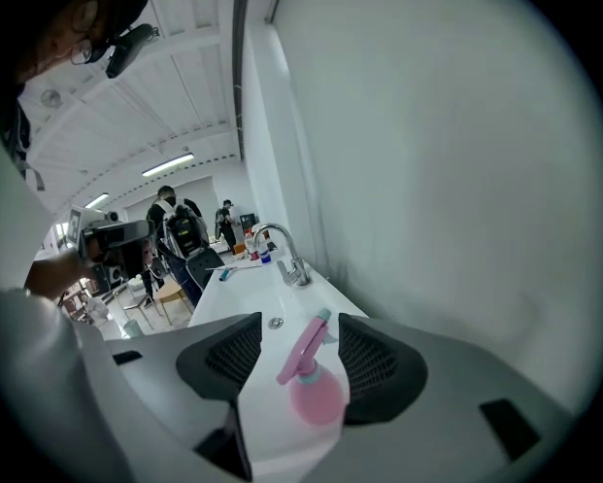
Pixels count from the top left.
How far are pixel (426, 208) and the chrome faucet at (299, 273) from each other? Measure in mm. No need to be exact. Leave out the unit.

439

What's the distance to pixel (412, 323) from the camera position? Measure in mm. No need to be exact. Leave out the unit.

376

